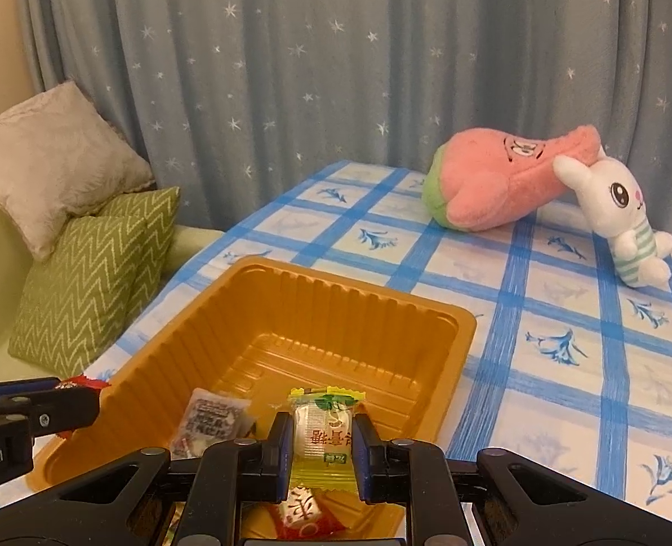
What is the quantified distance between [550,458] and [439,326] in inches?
5.37

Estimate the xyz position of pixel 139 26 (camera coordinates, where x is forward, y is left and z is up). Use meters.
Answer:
(0.850, 0.482, 0.643)

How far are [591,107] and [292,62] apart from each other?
562 mm

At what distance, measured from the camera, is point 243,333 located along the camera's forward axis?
374mm

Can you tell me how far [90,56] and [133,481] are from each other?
129.8 cm

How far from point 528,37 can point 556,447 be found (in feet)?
2.27

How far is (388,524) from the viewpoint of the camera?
161mm

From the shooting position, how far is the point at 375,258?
495 millimetres

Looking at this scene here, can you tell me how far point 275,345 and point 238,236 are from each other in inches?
8.65

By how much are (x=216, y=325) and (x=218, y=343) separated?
0.050 ft

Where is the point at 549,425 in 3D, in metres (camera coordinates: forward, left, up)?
(0.290, -0.172, -0.116)

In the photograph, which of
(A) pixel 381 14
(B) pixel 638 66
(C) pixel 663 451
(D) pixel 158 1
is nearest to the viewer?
(C) pixel 663 451

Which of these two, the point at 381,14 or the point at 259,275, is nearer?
the point at 259,275

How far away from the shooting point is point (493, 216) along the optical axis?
1.557 ft

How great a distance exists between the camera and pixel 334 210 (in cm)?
61.0

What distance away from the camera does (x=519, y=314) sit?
0.40 metres

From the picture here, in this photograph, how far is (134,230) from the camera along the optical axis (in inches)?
31.74

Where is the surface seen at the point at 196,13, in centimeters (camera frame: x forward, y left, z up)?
(79.7, 30.7, 60.8)

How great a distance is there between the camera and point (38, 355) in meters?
0.76

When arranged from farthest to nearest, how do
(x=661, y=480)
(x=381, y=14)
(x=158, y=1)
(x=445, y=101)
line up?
(x=158, y=1), (x=445, y=101), (x=381, y=14), (x=661, y=480)

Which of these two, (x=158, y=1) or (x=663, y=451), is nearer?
(x=663, y=451)

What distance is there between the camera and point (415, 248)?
513 millimetres
